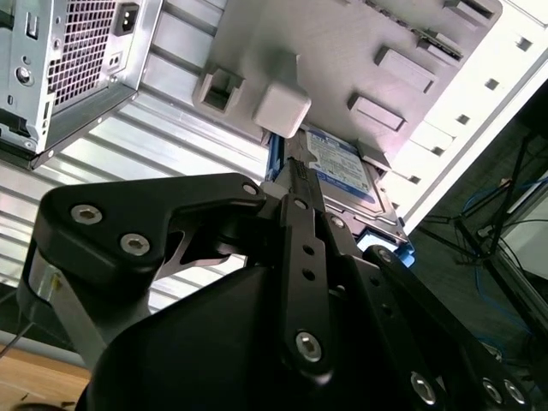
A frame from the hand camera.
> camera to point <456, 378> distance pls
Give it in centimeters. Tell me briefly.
Looking through the camera, point <456, 378> is about 8.2 centimeters away.
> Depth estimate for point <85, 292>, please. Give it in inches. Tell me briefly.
The estimated depth of point <85, 292> from the camera is 2.8 inches.
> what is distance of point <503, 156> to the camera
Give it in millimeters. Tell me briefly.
Point <503, 156> appears at a camera distance of 1216 millimeters.
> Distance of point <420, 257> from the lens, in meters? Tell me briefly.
The range from the camera to point <420, 257> is 1.469 meters.
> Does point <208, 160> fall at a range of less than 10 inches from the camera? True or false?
False
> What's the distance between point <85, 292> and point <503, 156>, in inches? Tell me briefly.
Taking depth into account, point <85, 292> and point <503, 156> are 57.3 inches apart.
